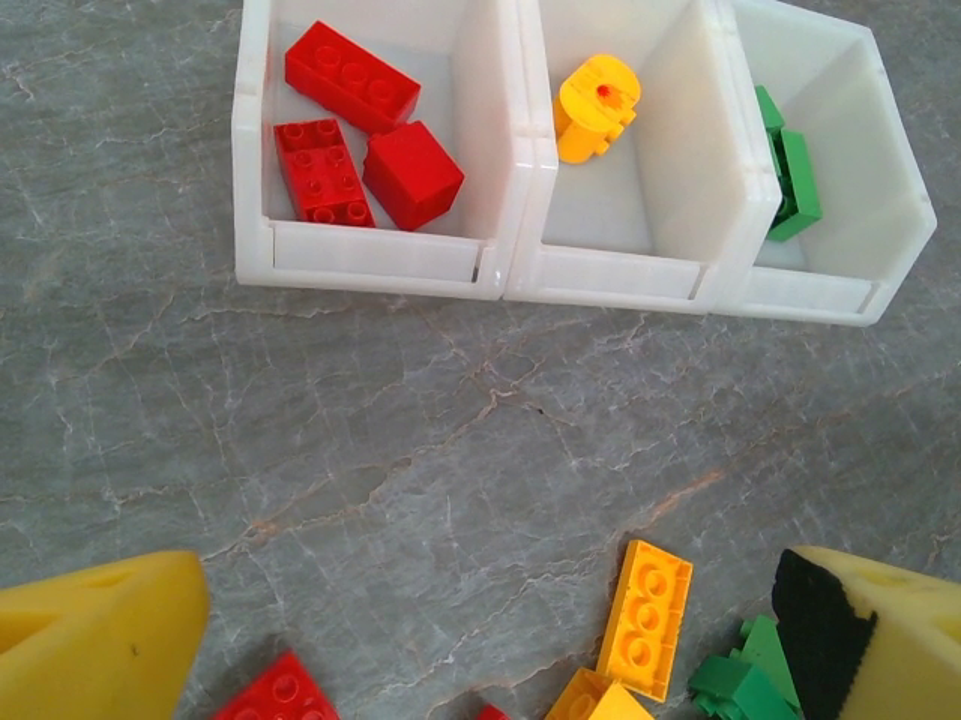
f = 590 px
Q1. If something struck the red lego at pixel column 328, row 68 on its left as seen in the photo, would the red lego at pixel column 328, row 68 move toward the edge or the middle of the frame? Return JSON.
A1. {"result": "the middle"}

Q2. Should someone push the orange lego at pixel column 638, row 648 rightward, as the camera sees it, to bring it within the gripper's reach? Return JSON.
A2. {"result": "no"}

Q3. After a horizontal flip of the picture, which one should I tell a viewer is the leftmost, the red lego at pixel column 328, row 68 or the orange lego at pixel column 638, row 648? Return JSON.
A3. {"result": "the orange lego"}

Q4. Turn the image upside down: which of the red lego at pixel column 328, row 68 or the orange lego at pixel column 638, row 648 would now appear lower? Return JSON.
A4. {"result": "the red lego"}

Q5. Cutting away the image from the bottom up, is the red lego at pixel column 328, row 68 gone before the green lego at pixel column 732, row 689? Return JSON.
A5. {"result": "no"}

